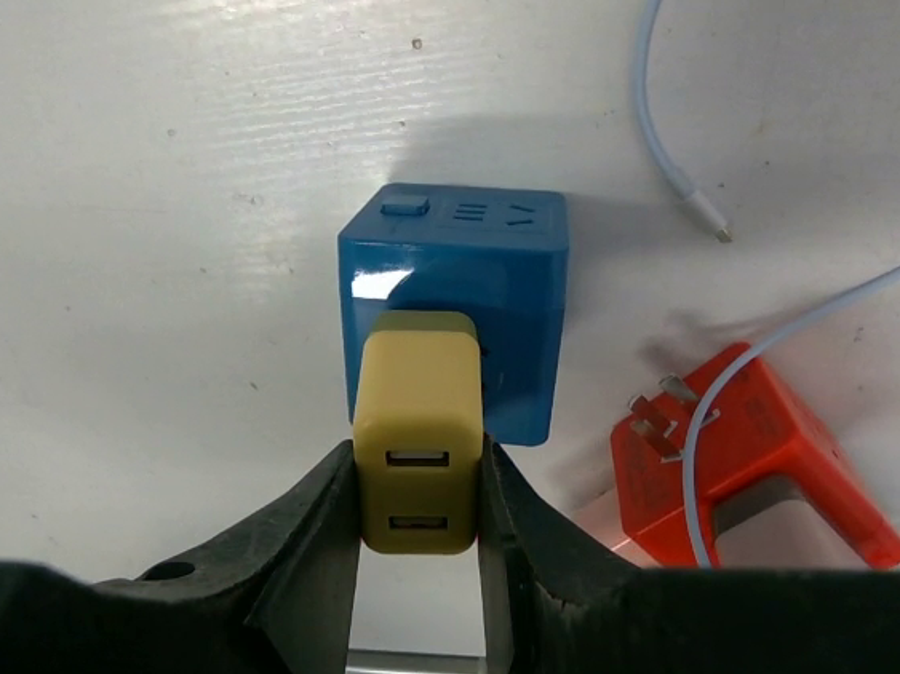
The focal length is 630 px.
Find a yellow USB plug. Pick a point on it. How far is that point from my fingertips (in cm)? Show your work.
Where the fingertips would meet: pixel (420, 458), depth: about 14.9 cm
Yellow USB plug: pixel (418, 424), depth: about 12.5 cm
Forward = object depth - fingertip depth = 12.5 - 14.9 = -2.4 cm
Right of the fingertips: about 0.0 cm
Down from the fingertips: about -1.0 cm
Distance = sqrt(forward^2 + right^2 + down^2) = sqrt((-2.4)^2 + 0.0^2 + (-1.0)^2) = 2.6 cm
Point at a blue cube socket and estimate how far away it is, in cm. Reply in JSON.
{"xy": [481, 254], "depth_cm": 15.4}
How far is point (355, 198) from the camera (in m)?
0.21
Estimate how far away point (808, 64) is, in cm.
17.3
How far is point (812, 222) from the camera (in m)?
0.19
